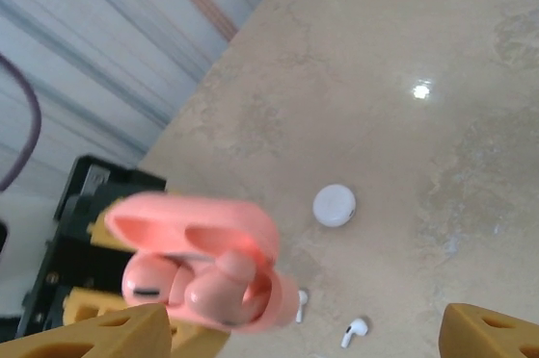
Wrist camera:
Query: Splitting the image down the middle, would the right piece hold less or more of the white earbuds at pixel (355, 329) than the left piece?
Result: more
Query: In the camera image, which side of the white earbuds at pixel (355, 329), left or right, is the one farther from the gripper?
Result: right
